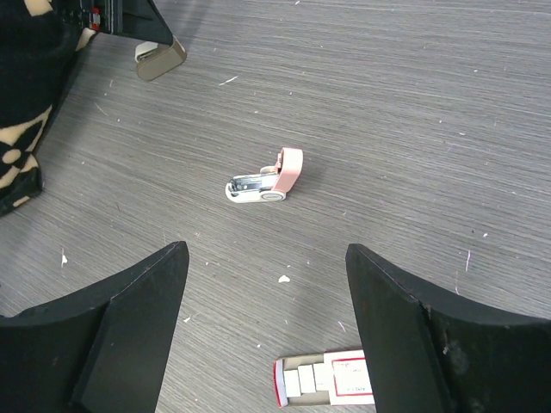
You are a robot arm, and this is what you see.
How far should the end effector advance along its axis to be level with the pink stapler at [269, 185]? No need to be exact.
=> About 6 inches
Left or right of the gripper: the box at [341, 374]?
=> Right
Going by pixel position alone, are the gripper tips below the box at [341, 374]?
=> No
